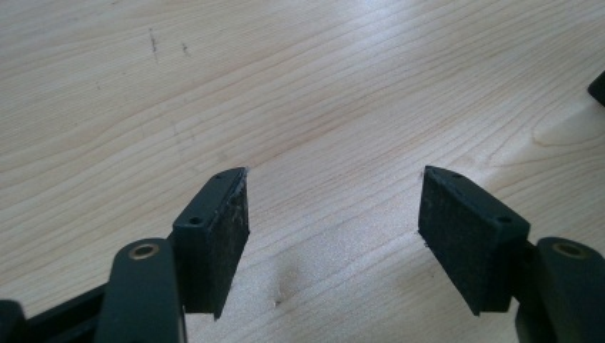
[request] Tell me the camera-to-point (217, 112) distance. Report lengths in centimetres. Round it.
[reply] 19 centimetres.
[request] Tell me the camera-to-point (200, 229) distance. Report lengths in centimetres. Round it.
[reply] 7 centimetres.
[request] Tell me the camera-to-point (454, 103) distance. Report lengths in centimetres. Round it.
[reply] 17 centimetres.
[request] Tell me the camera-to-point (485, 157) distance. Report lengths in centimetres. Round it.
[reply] 15 centimetres.
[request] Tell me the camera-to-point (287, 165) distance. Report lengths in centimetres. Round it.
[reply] 16 centimetres.
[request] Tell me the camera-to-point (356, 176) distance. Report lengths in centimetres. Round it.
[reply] 16 centimetres.
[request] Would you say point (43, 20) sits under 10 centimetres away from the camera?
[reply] No.
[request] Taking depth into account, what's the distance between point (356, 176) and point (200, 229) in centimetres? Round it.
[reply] 10 centimetres.
